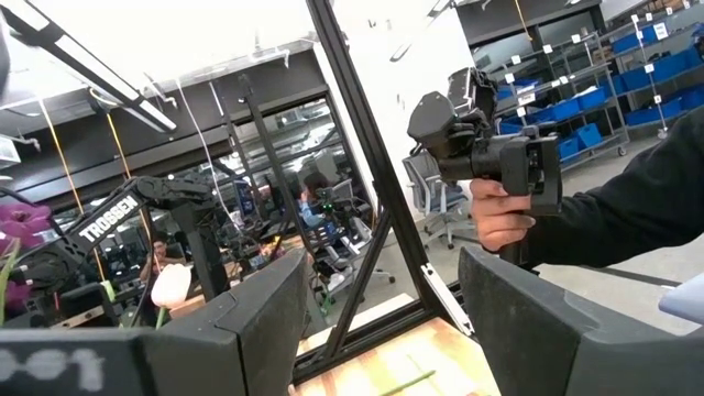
how far away is pixel [417, 163] from pixel [438, 367]
I need it in m. No need to be exact. Use a full sentence.
=> The distance from pixel [438, 367] to pixel [417, 163] is 4.2 metres.
If I'm looking through this camera, how far away is pixel [625, 133] in m? No need to be exact. Use a full sentence.
=> Measured from the camera, pixel [625, 133] is 5.0 metres away.
What is the distance between the camera and pixel [438, 367] in m? No need to be exact. Use a full sentence.
=> The camera depth at pixel [438, 367] is 0.5 metres.
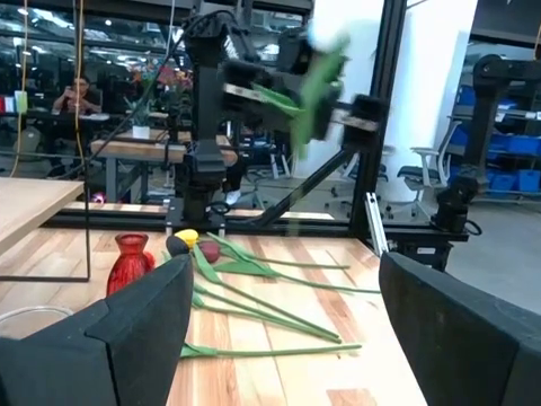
how far away is pixel [498, 46] from pixel [38, 18]
I need it in m. No need to be exact. Use a full sentence.
=> The distance from pixel [38, 18] to pixel [498, 46] is 5.4 metres.
If I'm looking through this camera, how far away is pixel [529, 41] in m? No need to be exact. Use a full sentence.
=> Measured from the camera, pixel [529, 41] is 4.6 metres away.
What is the distance between the camera and pixel [363, 221] in m? No need to be exact. Use a full sentence.
=> The camera depth at pixel [363, 221] is 0.8 metres.
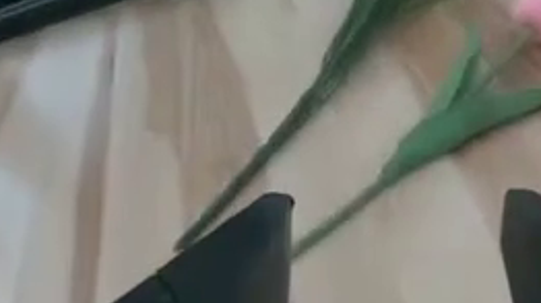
how far away is pixel [339, 293] from pixel [283, 281]
I need it in m. No need to be exact. Use a full sentence.
=> The distance from pixel [283, 281] to pixel [339, 293] is 0.2 metres.
If I'm looking through this camera, how far away is pixel [162, 207] in m? No need to be exact. Use a full sentence.
=> Measured from the camera, pixel [162, 207] is 0.4 metres away.
What is the distance between the camera and pixel [283, 281] in m? No need to be exact. Use a full sentence.
=> The camera depth at pixel [283, 281] is 0.1 metres.
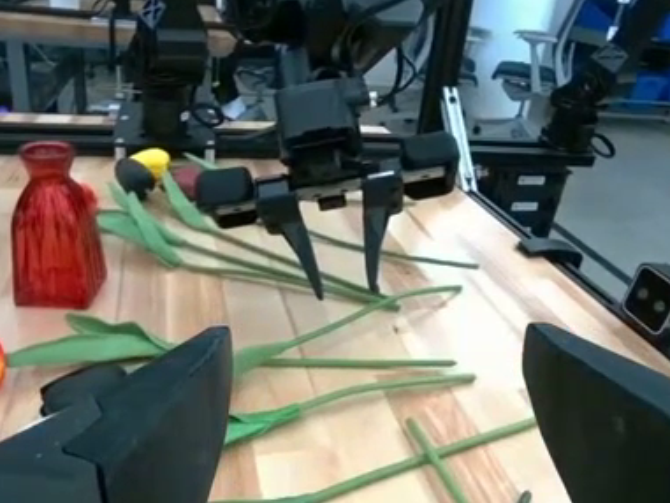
how far away is pixel [104, 183] from pixel [660, 350]
I need it in m. No need to be exact. Use a full sentence.
=> The distance from pixel [660, 350] to pixel [104, 183] is 0.6 metres.
If I'm looking through this camera, how far away is pixel [322, 250] in m? No need to be exact. Use a full sentence.
=> Measured from the camera, pixel [322, 250] is 0.5 metres away.
What is the distance between the camera and pixel [104, 183] in m? No need to be exact. Use a full sentence.
=> The camera depth at pixel [104, 183] is 0.6 metres.
